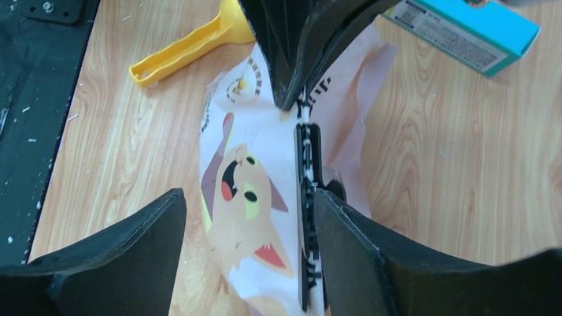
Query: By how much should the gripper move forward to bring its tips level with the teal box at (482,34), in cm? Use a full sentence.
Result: The along-axis distance from the fingertips to the teal box at (482,34) works out to 22.4 centimetres.
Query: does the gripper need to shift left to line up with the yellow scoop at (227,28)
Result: Yes
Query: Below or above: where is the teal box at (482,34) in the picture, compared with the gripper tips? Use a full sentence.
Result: The teal box at (482,34) appears above the gripper tips in the picture.
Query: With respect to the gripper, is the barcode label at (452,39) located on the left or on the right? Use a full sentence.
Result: For alignment with the barcode label at (452,39), the direction of travel is right.
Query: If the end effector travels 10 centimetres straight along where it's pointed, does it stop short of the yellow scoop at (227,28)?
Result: Yes
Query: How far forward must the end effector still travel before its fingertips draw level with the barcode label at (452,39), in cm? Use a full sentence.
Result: The forward distance from the fingertips along the approach axis to the barcode label at (452,39) is 24.4 centimetres.
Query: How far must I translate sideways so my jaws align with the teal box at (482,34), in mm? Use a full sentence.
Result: The lateral move that lines the hand up with the teal box at (482,34) is 234 millimetres to the right.
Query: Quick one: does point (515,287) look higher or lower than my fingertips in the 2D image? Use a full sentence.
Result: In the 2D image, point (515,287) appears lower than the fingertips.
